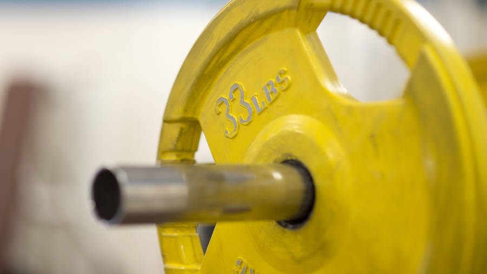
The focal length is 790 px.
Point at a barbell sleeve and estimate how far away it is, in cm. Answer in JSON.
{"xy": [202, 193], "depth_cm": 66.5}
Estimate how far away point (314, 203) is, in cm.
72.6
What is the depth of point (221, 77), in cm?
85.4
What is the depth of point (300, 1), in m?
0.749
